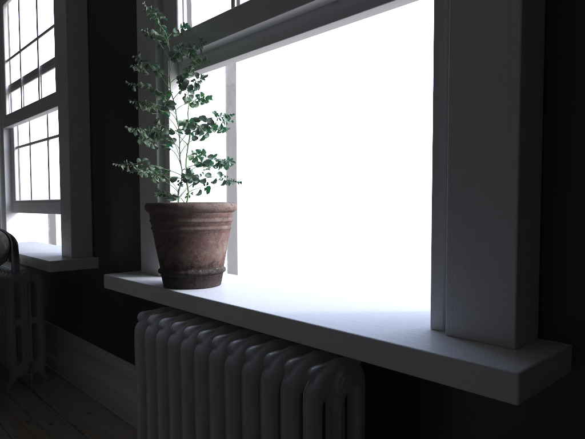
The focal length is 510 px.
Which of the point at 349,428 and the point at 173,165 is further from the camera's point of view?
the point at 173,165

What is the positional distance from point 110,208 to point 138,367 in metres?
1.34

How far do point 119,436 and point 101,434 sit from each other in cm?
10

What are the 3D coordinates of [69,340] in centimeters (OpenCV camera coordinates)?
(-158, 78, 359)

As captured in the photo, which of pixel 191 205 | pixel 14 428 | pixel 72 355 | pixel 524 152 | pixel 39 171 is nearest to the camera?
pixel 524 152

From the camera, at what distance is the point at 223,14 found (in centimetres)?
199

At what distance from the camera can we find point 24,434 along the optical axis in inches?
108

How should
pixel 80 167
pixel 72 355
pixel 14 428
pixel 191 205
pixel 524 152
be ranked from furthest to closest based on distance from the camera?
1. pixel 72 355
2. pixel 80 167
3. pixel 14 428
4. pixel 191 205
5. pixel 524 152

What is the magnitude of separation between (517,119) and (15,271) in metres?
2.86

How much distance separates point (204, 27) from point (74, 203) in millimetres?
1636

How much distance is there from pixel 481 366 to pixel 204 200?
1776 mm

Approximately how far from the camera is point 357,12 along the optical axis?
1.57m

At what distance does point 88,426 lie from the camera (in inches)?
112

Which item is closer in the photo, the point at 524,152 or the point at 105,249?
the point at 524,152

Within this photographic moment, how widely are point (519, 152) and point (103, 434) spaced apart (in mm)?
2569

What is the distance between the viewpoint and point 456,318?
1271 millimetres

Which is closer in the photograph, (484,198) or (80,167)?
(484,198)

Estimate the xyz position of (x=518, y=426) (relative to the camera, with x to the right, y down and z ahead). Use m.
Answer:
(0.58, 0.51, 1.31)

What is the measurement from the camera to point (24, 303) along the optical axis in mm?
3479

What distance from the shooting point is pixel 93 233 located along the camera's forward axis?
3.27 m

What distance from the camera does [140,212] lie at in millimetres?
2484

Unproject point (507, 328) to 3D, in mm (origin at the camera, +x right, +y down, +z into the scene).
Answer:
(499, 231, 1178)

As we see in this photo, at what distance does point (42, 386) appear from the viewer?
3491 mm
